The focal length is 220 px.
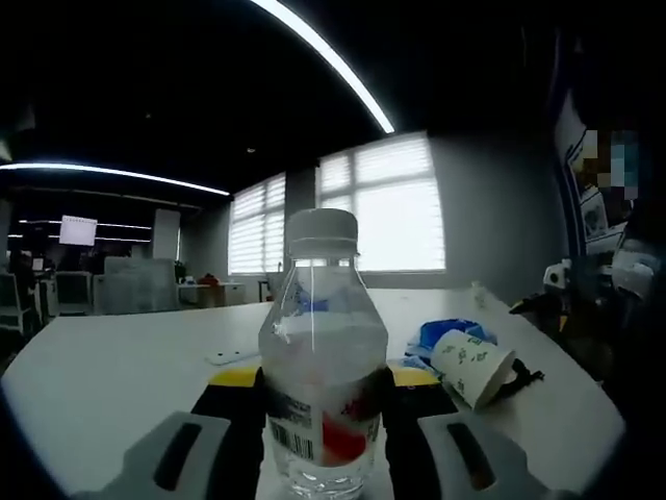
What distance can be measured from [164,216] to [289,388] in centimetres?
661.4

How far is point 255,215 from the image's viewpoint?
4256mm

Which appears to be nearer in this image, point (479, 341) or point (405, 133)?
point (479, 341)

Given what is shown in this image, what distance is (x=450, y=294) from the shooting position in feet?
4.073

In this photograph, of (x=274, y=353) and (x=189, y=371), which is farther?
(x=189, y=371)

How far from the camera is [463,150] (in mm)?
2011

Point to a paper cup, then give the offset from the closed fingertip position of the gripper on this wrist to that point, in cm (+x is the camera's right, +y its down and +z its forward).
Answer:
[474,365], offset (13.9, 4.4, 3.5)

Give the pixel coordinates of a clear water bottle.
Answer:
(324, 359)

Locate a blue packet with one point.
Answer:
[444, 328]

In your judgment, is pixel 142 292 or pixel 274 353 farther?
pixel 142 292

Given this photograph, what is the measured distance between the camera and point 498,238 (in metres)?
1.824

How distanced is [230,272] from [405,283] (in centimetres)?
378.6

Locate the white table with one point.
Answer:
(114,365)

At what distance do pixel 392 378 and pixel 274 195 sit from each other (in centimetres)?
423.0

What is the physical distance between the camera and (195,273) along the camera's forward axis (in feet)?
18.244

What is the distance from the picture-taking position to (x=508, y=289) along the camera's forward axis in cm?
175.1

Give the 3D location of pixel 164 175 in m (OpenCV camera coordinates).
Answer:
(-3.309, -1.793, 3.256)

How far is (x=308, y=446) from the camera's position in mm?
68

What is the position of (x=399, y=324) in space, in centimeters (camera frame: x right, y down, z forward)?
(20.5, 17.6, 61.2)

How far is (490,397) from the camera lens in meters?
0.162

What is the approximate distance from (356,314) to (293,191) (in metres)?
3.727
